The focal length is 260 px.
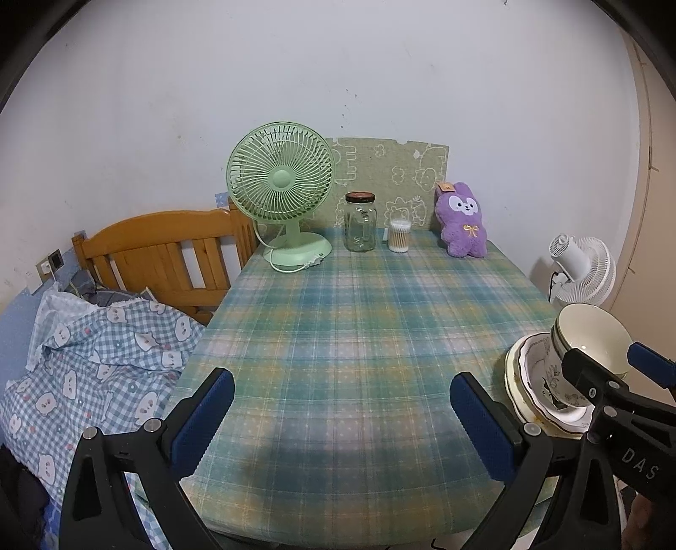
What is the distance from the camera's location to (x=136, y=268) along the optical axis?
77.6cm

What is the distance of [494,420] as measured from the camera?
0.227 ft

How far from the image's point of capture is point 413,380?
0.320 metres

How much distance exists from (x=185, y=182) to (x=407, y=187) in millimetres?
676

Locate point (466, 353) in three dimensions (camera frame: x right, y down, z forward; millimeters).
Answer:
(189, 89, 351)

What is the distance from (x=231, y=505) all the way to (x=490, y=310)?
1.656 feet

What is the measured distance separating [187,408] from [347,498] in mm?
210

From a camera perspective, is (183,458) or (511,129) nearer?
(183,458)

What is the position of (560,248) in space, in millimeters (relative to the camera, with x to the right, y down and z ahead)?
(694, -144, 591)

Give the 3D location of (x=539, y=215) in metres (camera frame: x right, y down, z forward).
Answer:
(0.701, -0.280, 0.686)

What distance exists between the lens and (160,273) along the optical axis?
0.795 meters

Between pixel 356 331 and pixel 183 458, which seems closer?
pixel 183 458

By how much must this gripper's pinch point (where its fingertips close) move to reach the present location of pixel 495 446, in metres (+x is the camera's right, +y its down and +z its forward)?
(0.052, 0.016, -0.066)

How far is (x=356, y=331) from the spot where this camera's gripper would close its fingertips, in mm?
275

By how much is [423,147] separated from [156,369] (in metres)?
0.953

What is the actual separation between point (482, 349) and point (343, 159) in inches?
22.56

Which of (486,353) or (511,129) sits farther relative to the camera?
(511,129)

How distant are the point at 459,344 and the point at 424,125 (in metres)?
0.577

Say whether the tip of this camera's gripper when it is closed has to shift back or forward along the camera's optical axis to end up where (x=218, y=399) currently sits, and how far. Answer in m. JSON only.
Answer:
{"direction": "back", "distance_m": 0.041}

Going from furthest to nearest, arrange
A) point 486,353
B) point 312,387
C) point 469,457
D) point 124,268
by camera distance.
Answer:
point 124,268 → point 486,353 → point 312,387 → point 469,457

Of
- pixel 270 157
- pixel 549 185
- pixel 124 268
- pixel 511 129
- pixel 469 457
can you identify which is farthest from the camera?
pixel 124 268

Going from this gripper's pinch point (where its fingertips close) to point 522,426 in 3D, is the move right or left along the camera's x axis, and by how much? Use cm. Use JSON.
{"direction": "right", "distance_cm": 6.1}

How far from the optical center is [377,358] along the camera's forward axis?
1.164 feet

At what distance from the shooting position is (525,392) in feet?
0.740

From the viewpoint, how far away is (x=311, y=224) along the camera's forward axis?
74.6cm

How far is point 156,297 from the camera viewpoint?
848 mm

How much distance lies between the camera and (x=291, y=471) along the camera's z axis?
8.68 inches
